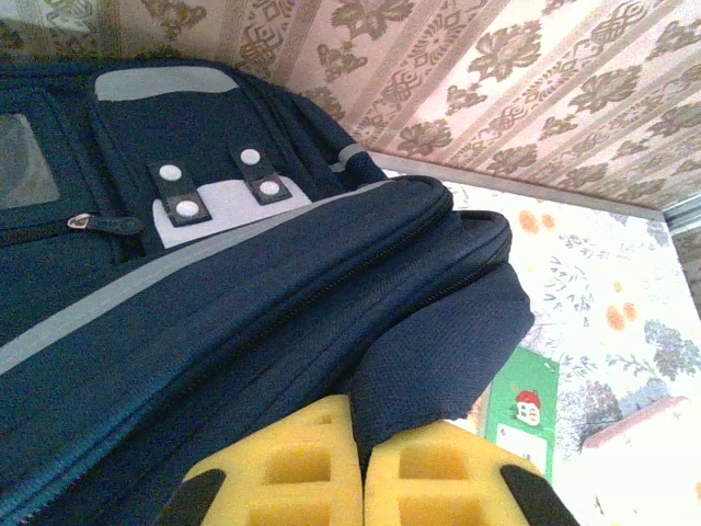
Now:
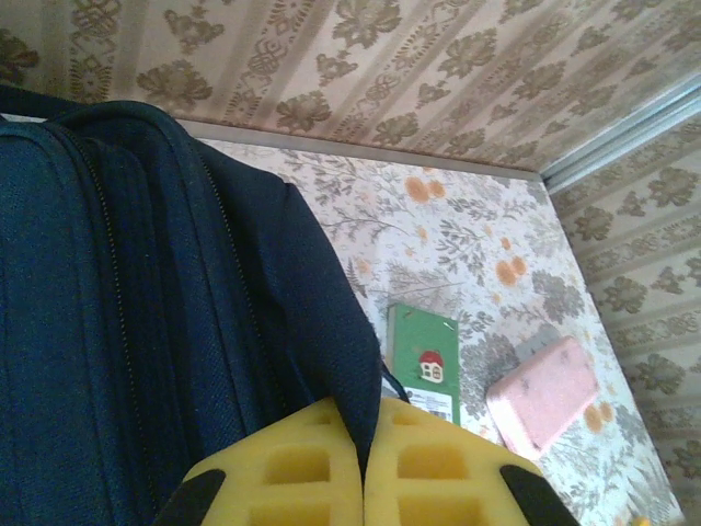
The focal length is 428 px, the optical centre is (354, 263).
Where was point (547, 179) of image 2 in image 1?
[670, 219]
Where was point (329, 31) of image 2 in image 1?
[465, 65]
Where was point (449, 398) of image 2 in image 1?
[544, 442]
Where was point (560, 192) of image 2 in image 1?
[684, 234]
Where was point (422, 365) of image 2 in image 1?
[518, 404]
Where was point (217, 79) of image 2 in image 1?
[351, 104]
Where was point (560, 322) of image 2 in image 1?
[672, 379]
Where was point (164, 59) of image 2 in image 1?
[308, 86]
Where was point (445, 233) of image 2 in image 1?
[553, 270]
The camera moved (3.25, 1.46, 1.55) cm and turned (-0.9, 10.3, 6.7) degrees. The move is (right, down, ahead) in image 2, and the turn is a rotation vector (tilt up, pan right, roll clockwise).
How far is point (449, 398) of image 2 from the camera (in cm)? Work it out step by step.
In image 1: (544, 442)
Lens distortion: small
Corrected for the turn = (544, 442) rotated by (0.9, -10.3, -6.7) degrees = (475, 406)
Shift in x = 475 - 449 = 26 px
Pixels from centre = 475 - 354 = 121 px
Depth = (focal length · move right - pixels from centre · move ahead) / shift = (428 · 3.25 - 121 · 1.55) / 26 = (1391 - 187.55) / 26 = 1203.45 / 26 = 46.3 cm
